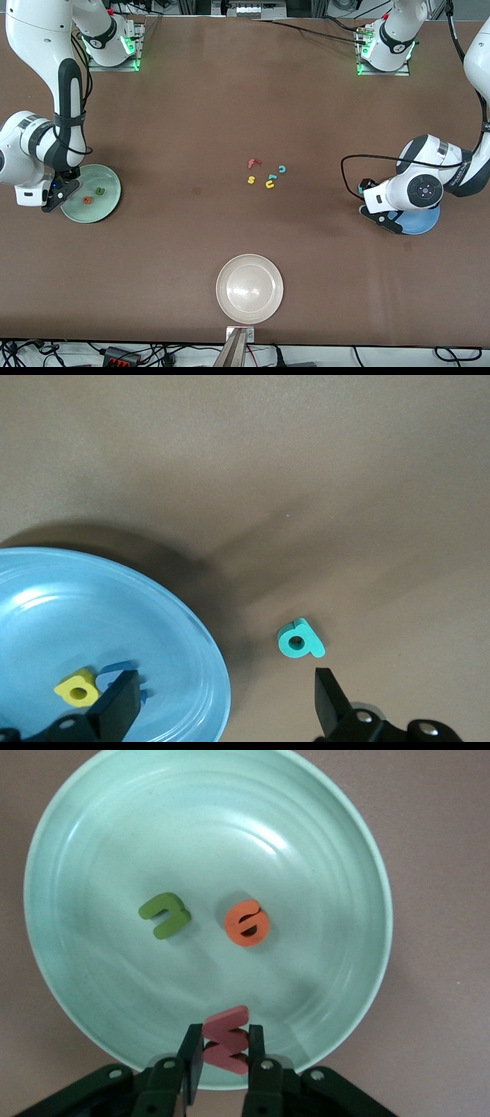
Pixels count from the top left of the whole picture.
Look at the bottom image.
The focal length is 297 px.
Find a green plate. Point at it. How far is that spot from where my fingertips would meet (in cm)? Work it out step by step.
Where the fingertips would meet: at (227, 1042), depth ≈ 16.4 cm
Green plate: at (230, 834), depth ≈ 16.3 cm
Ahead = object depth − fingertip depth = 16.3 − 16.4 = -0.1 cm
Right of the fingertips ≈ 0.2 cm
Down from the fingertips ≈ -11.5 cm
Straight-line distance = √(ahead² + right² + down²) = √((-0.1)² + 0.2² + (-11.5)²) = 11.5 cm
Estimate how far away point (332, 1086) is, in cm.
10.3
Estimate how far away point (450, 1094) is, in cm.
19.7
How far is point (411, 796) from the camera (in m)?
0.153
